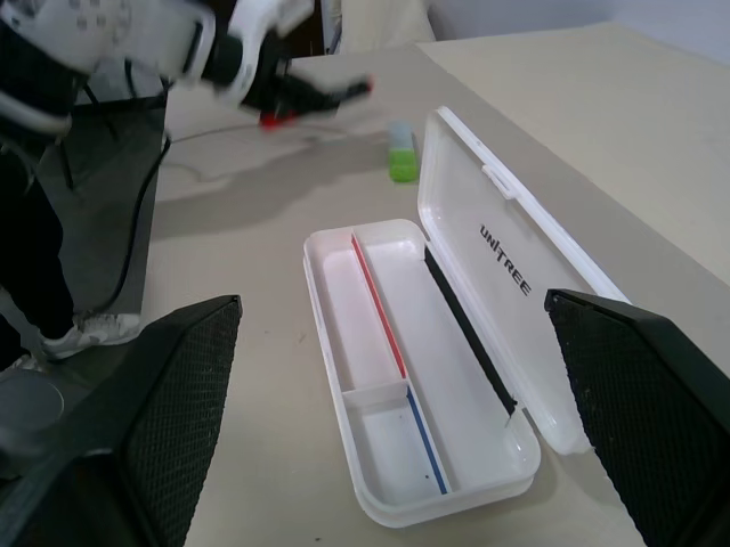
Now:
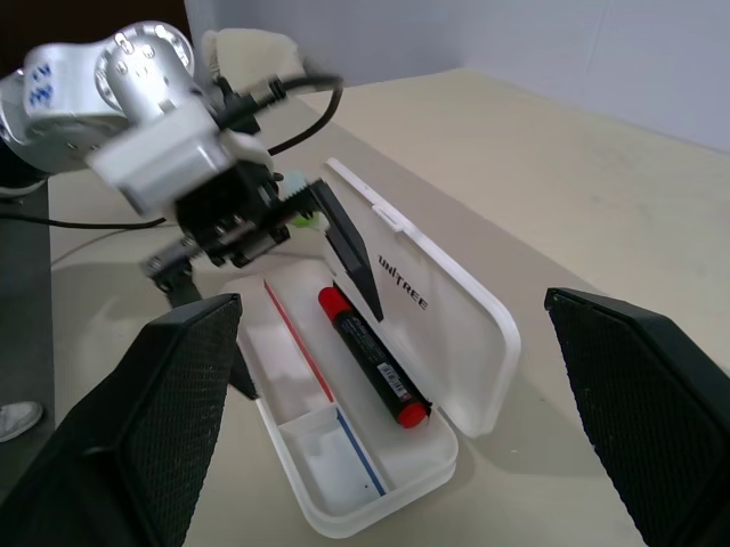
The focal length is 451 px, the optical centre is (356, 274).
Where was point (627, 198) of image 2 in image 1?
out of view
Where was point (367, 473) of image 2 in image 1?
[430, 463]
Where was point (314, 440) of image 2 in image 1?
[379, 415]
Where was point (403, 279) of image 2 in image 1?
[505, 256]
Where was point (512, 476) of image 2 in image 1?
[602, 507]
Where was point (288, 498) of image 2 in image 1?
[341, 470]
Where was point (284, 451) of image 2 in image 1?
[345, 420]
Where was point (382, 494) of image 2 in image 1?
[444, 491]
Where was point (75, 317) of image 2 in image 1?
[168, 246]
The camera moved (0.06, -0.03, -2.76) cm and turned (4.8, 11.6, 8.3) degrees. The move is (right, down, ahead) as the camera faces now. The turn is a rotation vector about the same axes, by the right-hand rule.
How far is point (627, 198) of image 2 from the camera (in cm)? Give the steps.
Same point in image 1: out of view, so can't triangulate
Depth ≈ 48.4 cm
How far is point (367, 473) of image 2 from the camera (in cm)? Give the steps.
Same point in image 1: (430, 463)
Lens distortion: small
With the camera's turn undone = (430, 463) rotated by (-4.8, -11.6, -8.3) degrees = (369, 499)
Disparity in y = 499 - 473 = 26 px
Pixels from centre = 499 - 274 = 225 px
Depth = (focal length × move down - pixels from centre × move ahead) / disparity = (451 × (-0.03) - 225 × (-2.76)) / 26 = (-13.53 - (-621)) / 26 = 607.47 / 26 = 23.4 cm
